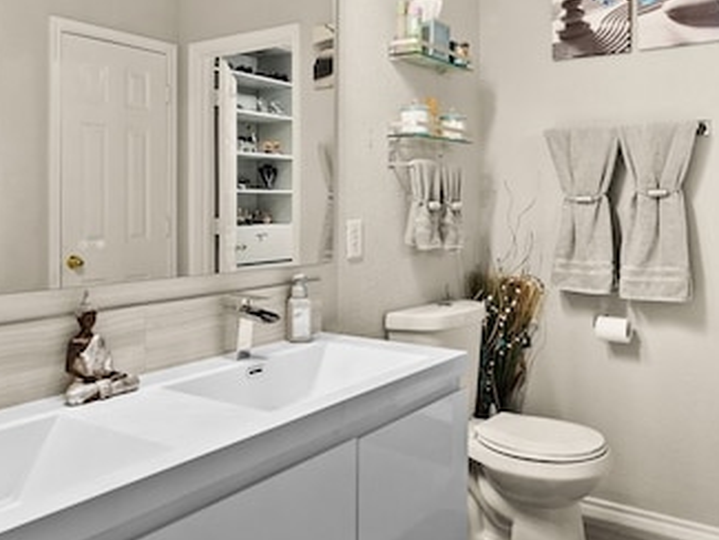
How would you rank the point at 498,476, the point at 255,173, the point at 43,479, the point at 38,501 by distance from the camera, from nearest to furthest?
the point at 38,501
the point at 43,479
the point at 255,173
the point at 498,476

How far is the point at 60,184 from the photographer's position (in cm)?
145

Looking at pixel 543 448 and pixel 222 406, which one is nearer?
pixel 222 406

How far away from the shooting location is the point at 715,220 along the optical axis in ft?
7.98

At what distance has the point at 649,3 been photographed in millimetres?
2469

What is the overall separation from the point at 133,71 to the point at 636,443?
2.22 m

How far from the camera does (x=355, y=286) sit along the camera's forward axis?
2278mm

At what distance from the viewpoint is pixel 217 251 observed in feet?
5.86

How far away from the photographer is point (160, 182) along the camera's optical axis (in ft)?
5.40

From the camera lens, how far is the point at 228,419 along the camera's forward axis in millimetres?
1332

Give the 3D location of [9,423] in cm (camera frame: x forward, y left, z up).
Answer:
(127, 59, -25)

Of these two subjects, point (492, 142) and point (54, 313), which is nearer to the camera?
point (54, 313)

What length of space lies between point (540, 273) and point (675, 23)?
110 cm

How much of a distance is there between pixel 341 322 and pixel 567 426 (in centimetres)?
85

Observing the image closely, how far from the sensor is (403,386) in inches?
62.5

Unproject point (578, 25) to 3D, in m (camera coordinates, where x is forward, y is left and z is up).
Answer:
(2.64, -0.87, 0.97)

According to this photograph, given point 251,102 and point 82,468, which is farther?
point 251,102

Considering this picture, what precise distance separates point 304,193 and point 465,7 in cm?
131

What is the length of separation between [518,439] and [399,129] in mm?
1079

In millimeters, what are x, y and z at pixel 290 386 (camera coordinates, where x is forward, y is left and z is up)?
(1848, 170, -291)

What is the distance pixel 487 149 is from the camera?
2.94 m

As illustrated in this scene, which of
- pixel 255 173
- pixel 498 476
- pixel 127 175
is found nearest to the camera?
pixel 127 175

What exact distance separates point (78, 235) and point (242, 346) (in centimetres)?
49
